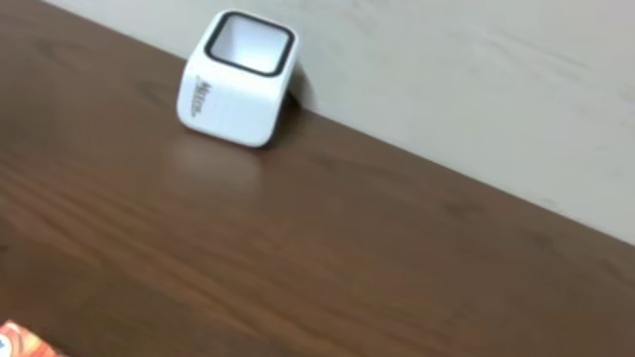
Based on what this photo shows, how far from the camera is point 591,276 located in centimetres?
48.0

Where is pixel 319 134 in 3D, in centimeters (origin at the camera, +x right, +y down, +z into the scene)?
(0.3, -4.5, 58.3)

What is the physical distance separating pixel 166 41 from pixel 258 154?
0.235 metres

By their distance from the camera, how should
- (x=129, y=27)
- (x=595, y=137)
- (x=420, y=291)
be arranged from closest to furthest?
(x=420, y=291) → (x=595, y=137) → (x=129, y=27)

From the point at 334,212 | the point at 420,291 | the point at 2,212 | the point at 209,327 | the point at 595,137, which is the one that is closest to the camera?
the point at 209,327

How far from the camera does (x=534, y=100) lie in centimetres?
54.6

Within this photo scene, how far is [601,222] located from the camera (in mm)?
567

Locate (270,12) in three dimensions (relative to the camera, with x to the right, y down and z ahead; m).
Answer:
(-0.048, -0.175, 0.606)

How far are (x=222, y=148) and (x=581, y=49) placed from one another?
0.351 m

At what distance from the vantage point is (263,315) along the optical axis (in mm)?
334

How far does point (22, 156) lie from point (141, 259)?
0.134m

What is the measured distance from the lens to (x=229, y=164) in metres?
0.479

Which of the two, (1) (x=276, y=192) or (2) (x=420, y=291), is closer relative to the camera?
(2) (x=420, y=291)

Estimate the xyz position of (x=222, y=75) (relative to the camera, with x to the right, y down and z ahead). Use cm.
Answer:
(-8.0, -8.8, 49.1)

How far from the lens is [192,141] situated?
497mm

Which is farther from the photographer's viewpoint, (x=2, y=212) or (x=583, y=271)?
(x=583, y=271)

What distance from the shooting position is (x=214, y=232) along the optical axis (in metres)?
0.393

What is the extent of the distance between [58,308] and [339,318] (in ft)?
0.524

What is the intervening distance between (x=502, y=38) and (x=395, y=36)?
4.22 inches

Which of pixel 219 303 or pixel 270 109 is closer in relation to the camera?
pixel 219 303

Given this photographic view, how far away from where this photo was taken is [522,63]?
537 millimetres

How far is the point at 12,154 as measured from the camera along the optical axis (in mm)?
411

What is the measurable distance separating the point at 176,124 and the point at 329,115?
0.180 meters
